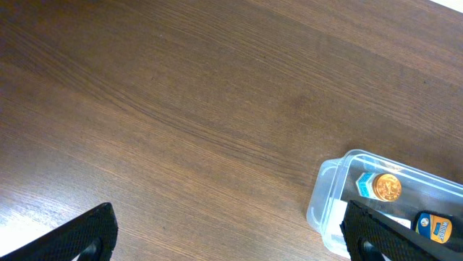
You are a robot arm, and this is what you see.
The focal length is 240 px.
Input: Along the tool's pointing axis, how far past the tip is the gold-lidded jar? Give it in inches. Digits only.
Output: 8.0
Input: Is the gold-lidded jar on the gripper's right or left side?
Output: right
